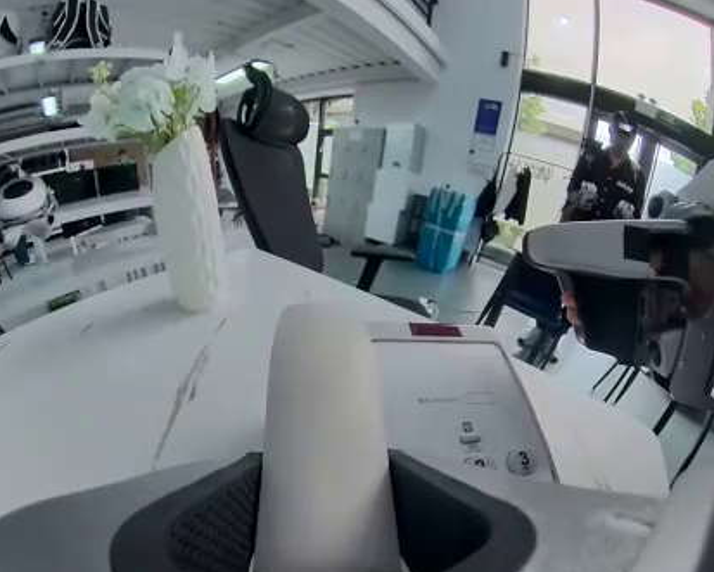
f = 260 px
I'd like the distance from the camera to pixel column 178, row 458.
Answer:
about 4.7 in
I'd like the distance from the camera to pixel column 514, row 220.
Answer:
about 107.5 in
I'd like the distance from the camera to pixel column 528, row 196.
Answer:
about 101.6 in
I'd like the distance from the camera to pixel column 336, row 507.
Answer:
about 2.5 in
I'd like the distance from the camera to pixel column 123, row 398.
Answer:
about 5.7 in
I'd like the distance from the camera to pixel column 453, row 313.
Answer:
about 75.6 in
